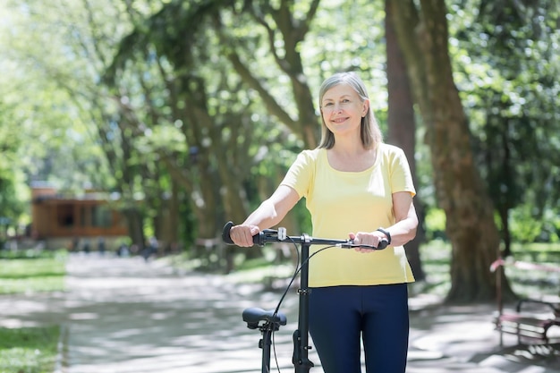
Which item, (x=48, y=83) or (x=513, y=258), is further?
(x=48, y=83)

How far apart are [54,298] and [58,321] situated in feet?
20.7

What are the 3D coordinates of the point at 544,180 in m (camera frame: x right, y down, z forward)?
(8.02, -0.19, 28.95)

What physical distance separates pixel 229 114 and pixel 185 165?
12.3 metres

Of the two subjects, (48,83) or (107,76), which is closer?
(107,76)

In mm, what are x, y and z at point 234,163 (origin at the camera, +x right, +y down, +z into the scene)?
(-1762, -907, 37219)

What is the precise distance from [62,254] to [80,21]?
3255 centimetres

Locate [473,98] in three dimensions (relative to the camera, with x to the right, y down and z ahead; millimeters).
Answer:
(5235, -2370, 25797)

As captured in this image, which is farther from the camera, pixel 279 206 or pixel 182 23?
pixel 182 23

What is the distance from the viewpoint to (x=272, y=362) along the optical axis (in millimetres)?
10797

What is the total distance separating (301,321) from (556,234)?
51.3m

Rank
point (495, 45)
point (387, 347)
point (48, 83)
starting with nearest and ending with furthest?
point (387, 347), point (495, 45), point (48, 83)

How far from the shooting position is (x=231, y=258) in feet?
105

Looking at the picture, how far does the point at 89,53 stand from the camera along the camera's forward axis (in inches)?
1750

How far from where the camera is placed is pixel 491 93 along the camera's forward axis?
24.7 meters

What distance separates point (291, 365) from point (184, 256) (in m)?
34.5

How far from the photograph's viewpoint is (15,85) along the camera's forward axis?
45.3 metres

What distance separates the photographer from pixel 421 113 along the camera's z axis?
17016 mm

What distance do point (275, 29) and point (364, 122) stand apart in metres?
21.3

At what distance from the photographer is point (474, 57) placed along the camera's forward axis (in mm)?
21859

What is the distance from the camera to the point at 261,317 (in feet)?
14.0

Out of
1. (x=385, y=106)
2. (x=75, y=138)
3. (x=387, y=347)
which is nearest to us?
(x=387, y=347)

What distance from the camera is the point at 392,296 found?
4.20 meters
